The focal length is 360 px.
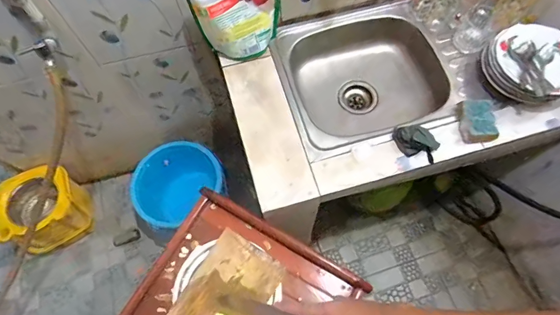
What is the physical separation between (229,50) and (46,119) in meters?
0.615

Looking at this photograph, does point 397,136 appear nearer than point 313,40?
Yes

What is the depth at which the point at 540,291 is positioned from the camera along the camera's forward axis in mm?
1413

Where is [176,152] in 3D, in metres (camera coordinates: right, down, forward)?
(-0.363, -0.016, 1.254)

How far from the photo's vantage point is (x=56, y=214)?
1285 millimetres

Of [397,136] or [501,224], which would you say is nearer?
[397,136]

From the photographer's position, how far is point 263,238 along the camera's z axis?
2.703ft

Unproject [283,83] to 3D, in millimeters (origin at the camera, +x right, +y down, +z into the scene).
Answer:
(10, -184, 888)

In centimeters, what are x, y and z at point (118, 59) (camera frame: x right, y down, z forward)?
(-41.8, -25.2, 92.7)

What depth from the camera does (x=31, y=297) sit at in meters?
1.386

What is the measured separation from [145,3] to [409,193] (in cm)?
120.5

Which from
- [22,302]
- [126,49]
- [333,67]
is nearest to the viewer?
[126,49]

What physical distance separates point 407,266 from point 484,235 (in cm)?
37.9

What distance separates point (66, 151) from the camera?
1269 mm

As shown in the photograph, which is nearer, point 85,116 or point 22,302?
point 85,116

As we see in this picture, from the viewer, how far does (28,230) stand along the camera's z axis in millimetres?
1250

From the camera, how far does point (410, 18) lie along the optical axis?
3.204 feet

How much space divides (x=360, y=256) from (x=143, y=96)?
979mm

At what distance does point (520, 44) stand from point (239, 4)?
2.205 ft

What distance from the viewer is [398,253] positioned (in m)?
1.401

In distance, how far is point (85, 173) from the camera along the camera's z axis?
1.383 meters

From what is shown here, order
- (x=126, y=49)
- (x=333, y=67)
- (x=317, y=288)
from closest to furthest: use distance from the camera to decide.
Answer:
(x=317, y=288)
(x=126, y=49)
(x=333, y=67)

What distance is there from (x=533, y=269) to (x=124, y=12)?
168.0cm
